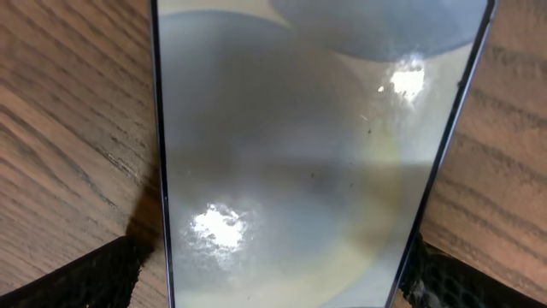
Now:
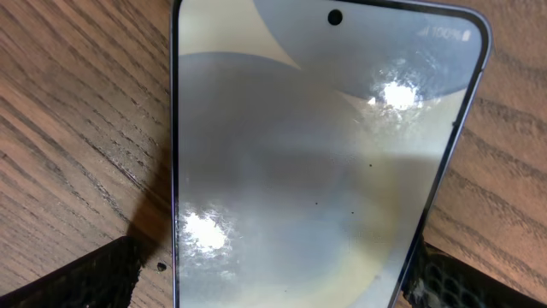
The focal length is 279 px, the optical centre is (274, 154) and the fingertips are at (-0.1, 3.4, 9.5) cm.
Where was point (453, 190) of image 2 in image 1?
[451, 150]
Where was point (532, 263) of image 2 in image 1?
[546, 225]
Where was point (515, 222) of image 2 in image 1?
[524, 181]
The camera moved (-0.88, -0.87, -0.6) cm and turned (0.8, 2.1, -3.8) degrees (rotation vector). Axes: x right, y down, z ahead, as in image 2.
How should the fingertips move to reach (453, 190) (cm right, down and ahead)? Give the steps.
Match in image 1: (451, 150)
Lens distortion: small
Corrected for the turn = (451, 150) rotated by (-0.8, -2.1, 3.8) degrees = (437, 165)
Shift in y = 165 − 190 = -25 px
Pixels from centre = 165 − 154 = 11 px
Depth = (focal length × move down − pixels from centre × move ahead) ÷ shift = (279 × (-0.87) − 11 × (-0.6)) ÷ (-25) = (-242.73 − (-6.6)) ÷ (-25) = -236.13 ÷ (-25) = 9.4 cm
Right of the camera = (x − centre x) × depth ÷ focal length = (453 − 274) × 9.4 ÷ 279 = 6.0 cm
Down from the camera = (y − centre y) × depth ÷ focal length = (190 − 154) × 9.4 ÷ 279 = 1.2 cm
From the fingertips = (right, down, depth) − fingertips = (6.0, 1.2, 9.4) − (-0.1, 3.4, 9.5) = (6.1, -2.2, -0.1) cm
Between the fingers? no
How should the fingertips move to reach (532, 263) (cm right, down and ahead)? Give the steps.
Match in image 1: (546, 225)
Lens distortion: small
Corrected for the turn = (546, 225) rotated by (-0.8, -2.1, 3.8) degrees = (523, 244)
Shift in y = 244 − 263 = -19 px
Pixels from centre = 244 − 154 = 90 px
Depth = (focal length × move down − pixels from centre × move ahead) ÷ shift = (279 × (-0.87) − 90 × (-0.6)) ÷ (-19) = (-242.73 − (-54)) ÷ (-19) = -188.73 ÷ (-19) = 9.9 cm
Right of the camera = (x − centre x) × depth ÷ focal length = (532 − 274) × 9.9 ÷ 279 = 9.2 cm
Down from the camera = (y − centre y) × depth ÷ focal length = (263 − 154) × 9.9 ÷ 279 = 3.9 cm
From the fingertips = (right, down, depth) − fingertips = (9.2, 3.9, 9.9) − (-0.1, 3.4, 9.5) = (9.3, 0.5, 0.4) cm
Between the fingers? no
